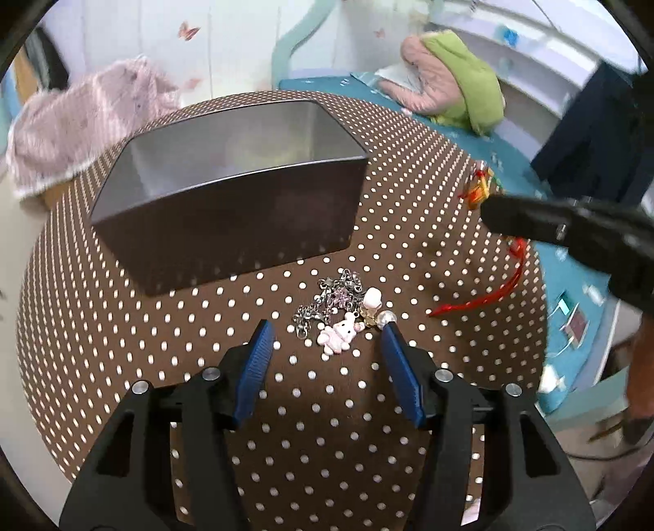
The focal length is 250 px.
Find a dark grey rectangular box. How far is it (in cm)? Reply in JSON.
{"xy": [214, 196], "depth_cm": 9.4}
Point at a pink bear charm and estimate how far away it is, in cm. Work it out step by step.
Location: (337, 338)
Edge pixels: (335, 324), (349, 346)
Size in the image = √((349 − 335)² + (346 − 324)²) = 26 px
Physical size ≈ 1.4 cm
Distance from the camera = focal length × physical size ÷ size in the image = 250 × 1.4 ÷ 26 = 13.5 cm
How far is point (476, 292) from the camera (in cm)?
15.1
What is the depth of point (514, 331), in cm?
13.5
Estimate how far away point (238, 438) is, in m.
0.092
